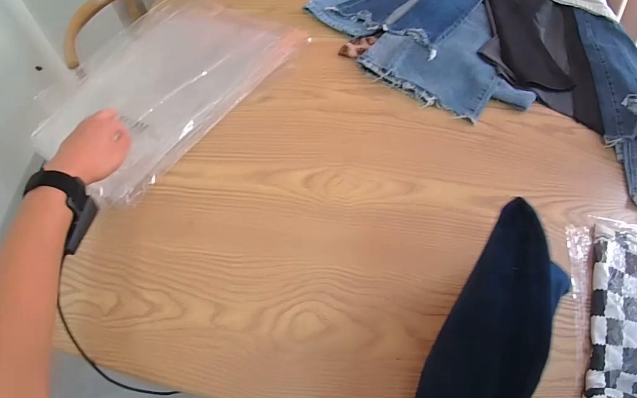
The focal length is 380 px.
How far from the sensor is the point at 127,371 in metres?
0.367

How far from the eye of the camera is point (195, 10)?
71.7 cm

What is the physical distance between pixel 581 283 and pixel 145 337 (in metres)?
0.547

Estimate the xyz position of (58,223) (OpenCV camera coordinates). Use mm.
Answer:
(-233, 17, 286)

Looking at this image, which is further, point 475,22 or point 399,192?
point 475,22

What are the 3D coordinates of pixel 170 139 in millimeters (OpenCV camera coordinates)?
(-202, -86, 498)

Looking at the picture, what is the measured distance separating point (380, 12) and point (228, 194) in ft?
1.492

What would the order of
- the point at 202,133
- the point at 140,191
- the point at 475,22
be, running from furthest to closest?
the point at 475,22 → the point at 202,133 → the point at 140,191

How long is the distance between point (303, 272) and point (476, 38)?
0.510 m

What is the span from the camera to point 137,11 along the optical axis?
3.503ft

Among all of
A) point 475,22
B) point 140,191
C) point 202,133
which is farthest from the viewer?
point 475,22

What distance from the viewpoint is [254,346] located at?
0.379m

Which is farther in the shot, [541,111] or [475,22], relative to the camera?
[475,22]

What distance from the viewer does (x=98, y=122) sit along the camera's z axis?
1.327ft

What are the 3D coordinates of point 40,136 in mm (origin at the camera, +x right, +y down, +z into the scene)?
(-480, -127, 536)

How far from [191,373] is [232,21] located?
24.64 inches

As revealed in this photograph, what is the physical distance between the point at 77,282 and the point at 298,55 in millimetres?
488

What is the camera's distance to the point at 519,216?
251 millimetres

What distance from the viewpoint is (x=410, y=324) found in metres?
0.384

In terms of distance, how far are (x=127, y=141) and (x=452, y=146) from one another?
0.424m

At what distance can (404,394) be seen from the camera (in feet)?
1.143

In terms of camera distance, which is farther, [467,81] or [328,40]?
[328,40]

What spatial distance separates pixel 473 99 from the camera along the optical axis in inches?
21.16
